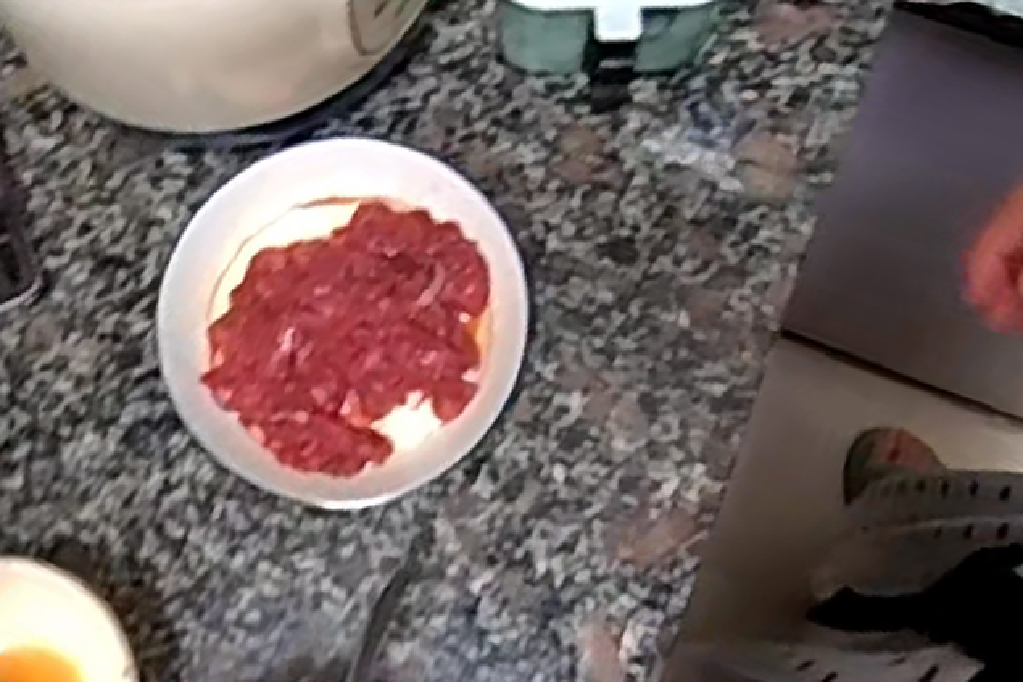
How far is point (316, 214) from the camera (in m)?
0.57
